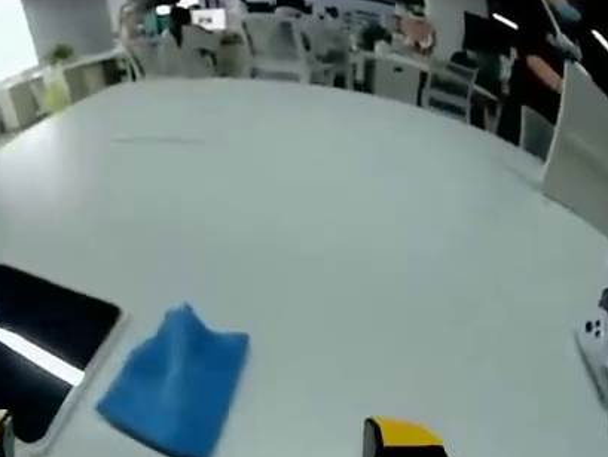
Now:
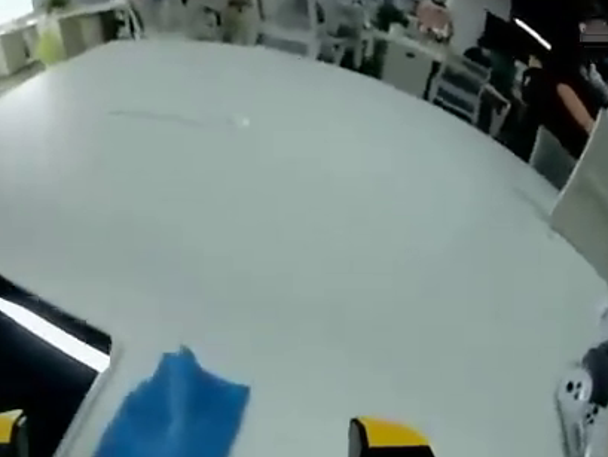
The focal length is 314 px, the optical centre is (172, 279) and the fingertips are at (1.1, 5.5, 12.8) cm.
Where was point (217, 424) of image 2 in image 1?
[218, 371]
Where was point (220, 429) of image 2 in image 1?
[221, 376]
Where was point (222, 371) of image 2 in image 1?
[222, 326]
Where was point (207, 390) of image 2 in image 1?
[207, 340]
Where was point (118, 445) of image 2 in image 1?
[121, 396]
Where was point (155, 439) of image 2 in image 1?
[157, 387]
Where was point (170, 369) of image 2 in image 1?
[170, 324]
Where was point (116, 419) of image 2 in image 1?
[120, 372]
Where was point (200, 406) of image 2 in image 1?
[199, 354]
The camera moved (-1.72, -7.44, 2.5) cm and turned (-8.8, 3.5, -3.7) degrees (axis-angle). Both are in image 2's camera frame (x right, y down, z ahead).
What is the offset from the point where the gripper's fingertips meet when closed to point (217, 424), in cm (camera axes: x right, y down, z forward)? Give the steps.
Match in image 1: (218, 371)
Lens distortion: too large to triangulate
Estimated depth ≈ 21.9 cm
Right of the camera ≈ 3.4 cm
Down from the camera ≈ 11.0 cm
From the fingertips = (right, down, depth) - fingertips = (3.4, 11.0, 21.9) - (1.1, 5.5, 12.8) = (2.3, 5.5, 9.1) cm
Would the fingertips close on that exact spot? no
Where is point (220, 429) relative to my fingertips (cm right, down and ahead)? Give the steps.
Match in image 1: (221, 376)
Lens distortion: too large to triangulate
Estimated depth ≈ 21.7 cm
Right of the camera ≈ 3.6 cm
Down from the camera ≈ 11.3 cm
From the fingertips = (right, down, depth) - fingertips = (3.6, 11.3, 21.7) - (1.1, 5.5, 12.8) = (2.5, 5.8, 8.9) cm
Would the fingertips close on that exact spot? no
